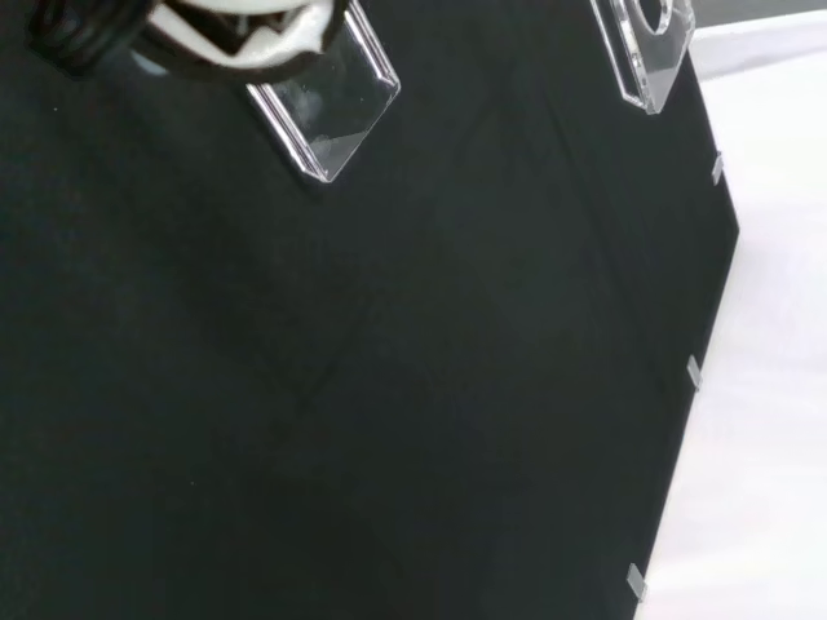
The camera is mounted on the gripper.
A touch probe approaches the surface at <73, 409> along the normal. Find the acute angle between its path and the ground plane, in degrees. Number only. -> 90
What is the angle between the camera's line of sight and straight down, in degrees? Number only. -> 52
